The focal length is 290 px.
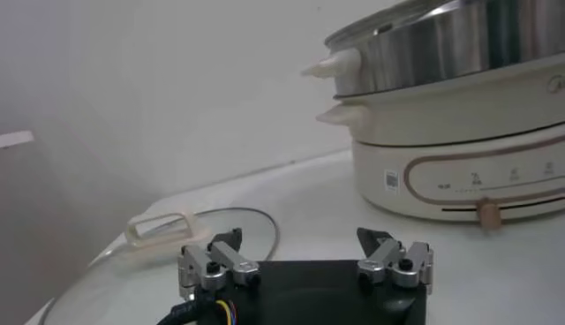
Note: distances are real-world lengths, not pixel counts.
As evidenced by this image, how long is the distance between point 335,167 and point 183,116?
0.368 metres

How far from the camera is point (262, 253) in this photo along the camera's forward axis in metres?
0.345

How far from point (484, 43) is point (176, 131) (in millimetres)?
611

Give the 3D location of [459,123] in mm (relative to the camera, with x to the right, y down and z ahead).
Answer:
(154, -37, 255)

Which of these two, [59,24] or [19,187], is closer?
[59,24]

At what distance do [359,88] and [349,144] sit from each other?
0.406m

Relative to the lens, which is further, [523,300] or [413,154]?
[413,154]

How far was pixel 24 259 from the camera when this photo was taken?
67.8 cm

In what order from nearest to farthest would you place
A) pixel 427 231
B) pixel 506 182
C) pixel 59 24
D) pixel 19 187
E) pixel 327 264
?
pixel 327 264 → pixel 506 182 → pixel 427 231 → pixel 59 24 → pixel 19 187

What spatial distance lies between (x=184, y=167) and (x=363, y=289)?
625mm

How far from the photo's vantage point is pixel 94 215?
713 mm

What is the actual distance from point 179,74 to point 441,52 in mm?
558

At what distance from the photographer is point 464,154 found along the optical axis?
0.849 ft

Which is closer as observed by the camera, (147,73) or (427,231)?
(427,231)

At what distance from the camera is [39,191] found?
686mm

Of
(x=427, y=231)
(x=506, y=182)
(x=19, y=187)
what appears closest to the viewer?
(x=506, y=182)

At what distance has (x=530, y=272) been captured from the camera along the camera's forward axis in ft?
0.717

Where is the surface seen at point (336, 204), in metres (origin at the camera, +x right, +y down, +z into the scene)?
(0.075, 0.057, 0.423)

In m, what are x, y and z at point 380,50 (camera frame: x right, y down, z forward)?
(0.091, -0.109, 0.275)

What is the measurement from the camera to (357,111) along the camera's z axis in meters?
0.318

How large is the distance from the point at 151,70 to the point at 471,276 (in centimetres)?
67.7

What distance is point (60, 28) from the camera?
1.983 feet

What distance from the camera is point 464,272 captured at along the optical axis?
23.5 cm
